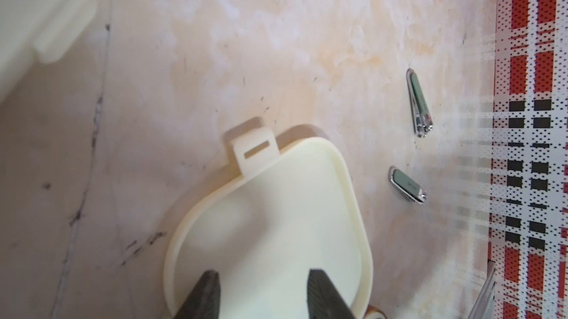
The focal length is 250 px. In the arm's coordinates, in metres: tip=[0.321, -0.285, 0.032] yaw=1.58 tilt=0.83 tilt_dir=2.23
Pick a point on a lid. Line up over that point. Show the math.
Lid: pixel (268, 223)
Where the gripper would land: (240, 270)
Offset right in the picture: about 0.015 m
Offset up in the picture: about 0.016 m
Picture right, in the arm's axes = (cos(yaw), sin(yaw)) = (cos(1.58), sin(1.58)) = (-0.009, 1.000)
Picture up, in the arm's axes = (-sin(yaw), cos(yaw)) = (-1.000, -0.009)
Move = offset right * picture right + offset up * picture up = 0.015 * (-0.009, 1.000) + 0.016 * (-1.000, -0.009) = (-0.016, 0.015) m
New position = tip + move = (0.321, -0.285) + (-0.016, 0.015) = (0.305, -0.270) m
Distance to move = sqrt((-0.016)^2 + 0.015^2) = 0.022 m
Lined up before moving (within 0.02 m)? 0.022 >= 0.02, so no
